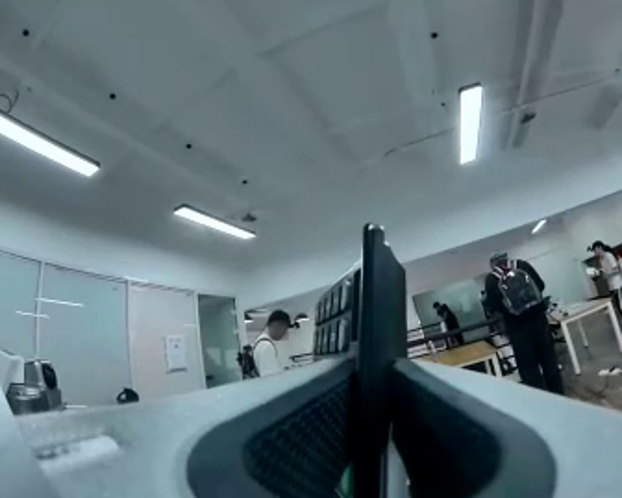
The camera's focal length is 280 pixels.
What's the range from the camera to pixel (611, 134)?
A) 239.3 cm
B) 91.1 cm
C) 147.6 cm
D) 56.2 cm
A

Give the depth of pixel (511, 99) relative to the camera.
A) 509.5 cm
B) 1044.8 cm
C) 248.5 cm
C

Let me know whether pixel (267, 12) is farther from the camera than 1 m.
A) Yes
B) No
A

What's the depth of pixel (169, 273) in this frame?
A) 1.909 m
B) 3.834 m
B

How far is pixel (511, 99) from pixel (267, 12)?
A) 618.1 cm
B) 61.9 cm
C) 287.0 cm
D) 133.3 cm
C

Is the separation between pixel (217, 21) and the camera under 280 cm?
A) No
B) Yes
B

